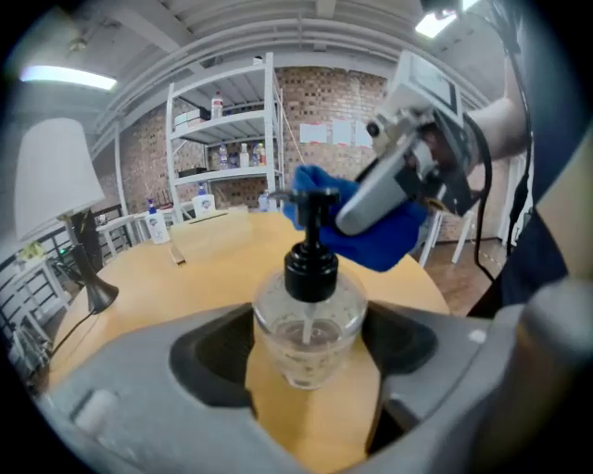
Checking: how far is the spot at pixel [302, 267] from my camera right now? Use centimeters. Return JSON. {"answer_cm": 8.4}
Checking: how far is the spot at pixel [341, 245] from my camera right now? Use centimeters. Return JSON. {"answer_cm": 11.6}
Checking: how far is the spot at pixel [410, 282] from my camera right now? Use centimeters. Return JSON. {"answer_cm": 23.2}
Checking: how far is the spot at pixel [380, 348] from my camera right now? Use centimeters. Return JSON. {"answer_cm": 7.5}
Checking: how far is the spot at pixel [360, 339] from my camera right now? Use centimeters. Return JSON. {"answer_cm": 14.6}
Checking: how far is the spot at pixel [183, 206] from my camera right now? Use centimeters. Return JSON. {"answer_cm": 122.2}
